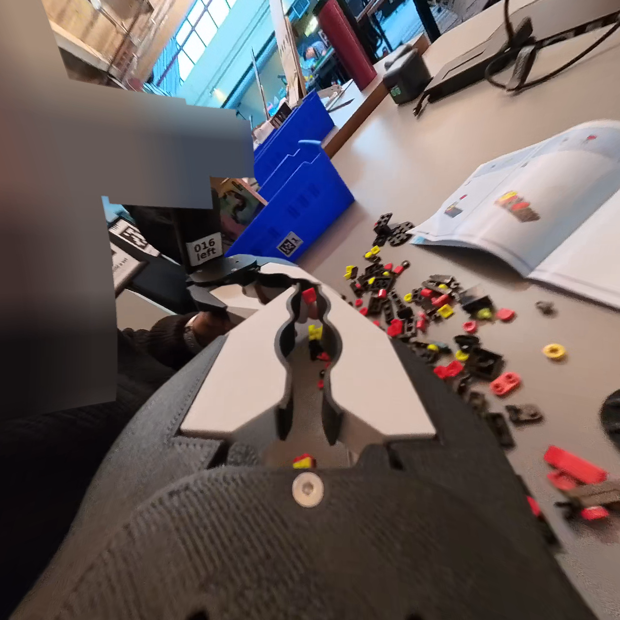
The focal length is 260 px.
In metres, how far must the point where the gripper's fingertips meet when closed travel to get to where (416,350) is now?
0.101

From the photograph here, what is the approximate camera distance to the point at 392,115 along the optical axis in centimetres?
53.6

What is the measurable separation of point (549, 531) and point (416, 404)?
0.100 meters

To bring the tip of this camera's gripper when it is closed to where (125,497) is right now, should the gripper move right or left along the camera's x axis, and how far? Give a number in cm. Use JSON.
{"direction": "left", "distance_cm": 3.7}

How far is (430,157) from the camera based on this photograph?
0.340m

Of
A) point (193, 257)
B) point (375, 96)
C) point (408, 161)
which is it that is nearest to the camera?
point (193, 257)

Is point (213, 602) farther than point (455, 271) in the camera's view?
No

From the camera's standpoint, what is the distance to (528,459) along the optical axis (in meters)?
0.123

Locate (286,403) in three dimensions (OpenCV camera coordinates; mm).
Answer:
(-7, 26, 71)

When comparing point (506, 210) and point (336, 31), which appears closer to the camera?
point (506, 210)

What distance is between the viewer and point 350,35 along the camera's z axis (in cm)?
68.5

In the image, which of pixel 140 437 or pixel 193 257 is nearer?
pixel 140 437

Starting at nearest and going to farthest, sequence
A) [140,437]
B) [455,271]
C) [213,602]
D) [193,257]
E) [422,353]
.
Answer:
[213,602]
[140,437]
[422,353]
[455,271]
[193,257]

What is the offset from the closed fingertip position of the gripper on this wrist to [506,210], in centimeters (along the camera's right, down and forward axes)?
(13.4, -5.4, 2.5)

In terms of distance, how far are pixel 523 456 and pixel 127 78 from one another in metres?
6.733

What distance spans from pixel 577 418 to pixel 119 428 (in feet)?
1.031

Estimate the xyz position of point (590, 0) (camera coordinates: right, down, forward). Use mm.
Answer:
(303, -334, 281)

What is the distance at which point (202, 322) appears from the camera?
0.304m

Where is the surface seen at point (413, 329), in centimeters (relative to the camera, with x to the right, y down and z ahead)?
(8.2, 1.5, 20.5)

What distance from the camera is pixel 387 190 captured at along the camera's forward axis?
376 mm

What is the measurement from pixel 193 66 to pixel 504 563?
6.986 meters

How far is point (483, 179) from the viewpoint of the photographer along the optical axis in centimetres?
22.9

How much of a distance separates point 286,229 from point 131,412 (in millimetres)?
327

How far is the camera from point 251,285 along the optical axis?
280 millimetres

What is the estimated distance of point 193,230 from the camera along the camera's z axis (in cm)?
25.5

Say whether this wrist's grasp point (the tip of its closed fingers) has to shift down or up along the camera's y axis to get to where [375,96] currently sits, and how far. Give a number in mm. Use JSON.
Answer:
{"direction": "up", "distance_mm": 527}

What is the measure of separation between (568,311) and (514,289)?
0.105 ft
